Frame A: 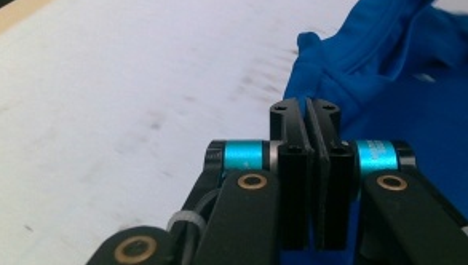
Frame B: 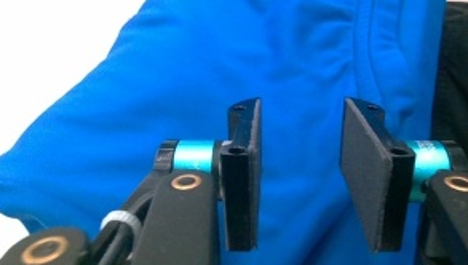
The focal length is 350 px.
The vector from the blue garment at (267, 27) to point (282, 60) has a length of 23mm.
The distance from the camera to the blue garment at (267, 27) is 182mm.
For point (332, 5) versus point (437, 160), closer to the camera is point (437, 160).
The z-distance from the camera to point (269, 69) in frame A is 271mm.
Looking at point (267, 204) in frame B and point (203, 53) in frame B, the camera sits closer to point (267, 204) in frame B.
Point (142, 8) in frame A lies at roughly 344mm from the camera.
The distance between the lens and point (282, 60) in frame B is 172mm.
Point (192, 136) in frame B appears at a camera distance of 163mm.
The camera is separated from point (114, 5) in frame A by 354mm.
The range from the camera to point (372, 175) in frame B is 81mm.
